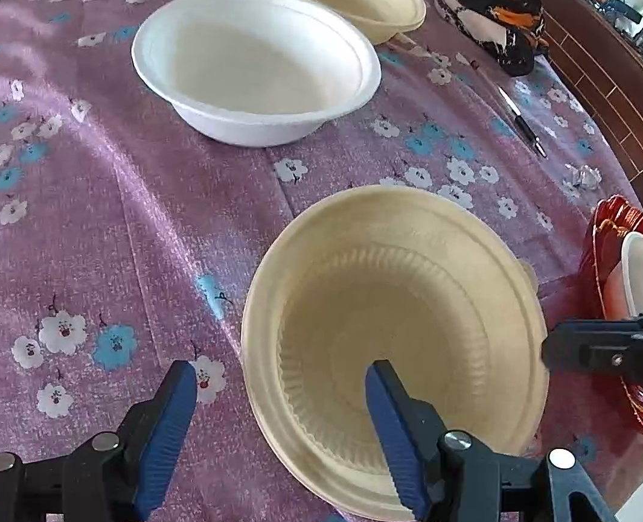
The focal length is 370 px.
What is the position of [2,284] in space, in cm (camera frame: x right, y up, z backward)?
(-17.2, -1.2, -14.7)

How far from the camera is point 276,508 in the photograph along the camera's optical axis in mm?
140

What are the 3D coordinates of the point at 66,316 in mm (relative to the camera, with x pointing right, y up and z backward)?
(-127, -27, -152)

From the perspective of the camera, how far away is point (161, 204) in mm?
185

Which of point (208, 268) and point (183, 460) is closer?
point (183, 460)

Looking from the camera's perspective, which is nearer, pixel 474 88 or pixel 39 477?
pixel 39 477

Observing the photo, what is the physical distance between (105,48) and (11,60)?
9.7cm

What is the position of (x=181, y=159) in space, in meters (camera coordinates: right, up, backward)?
(-0.082, 0.061, -0.204)

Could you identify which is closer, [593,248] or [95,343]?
[95,343]

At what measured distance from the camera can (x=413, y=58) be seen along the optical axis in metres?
0.31

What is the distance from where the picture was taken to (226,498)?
0.14 meters

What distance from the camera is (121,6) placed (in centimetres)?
26.7

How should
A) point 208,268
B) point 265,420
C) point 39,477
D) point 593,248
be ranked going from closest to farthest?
point 39,477 < point 265,420 < point 208,268 < point 593,248

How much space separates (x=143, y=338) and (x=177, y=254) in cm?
4.6

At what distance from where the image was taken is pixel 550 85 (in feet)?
1.22

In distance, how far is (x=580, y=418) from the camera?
0.651 ft

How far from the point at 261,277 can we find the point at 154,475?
0.09 metres

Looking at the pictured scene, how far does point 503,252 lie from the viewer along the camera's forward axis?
0.17 m

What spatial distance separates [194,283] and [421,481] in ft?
0.47

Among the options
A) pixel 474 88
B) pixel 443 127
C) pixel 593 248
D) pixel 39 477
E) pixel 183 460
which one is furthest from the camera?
pixel 474 88

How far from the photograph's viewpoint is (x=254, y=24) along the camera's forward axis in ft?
0.76

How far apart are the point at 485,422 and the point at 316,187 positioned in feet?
0.53

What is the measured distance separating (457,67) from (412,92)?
0.322ft
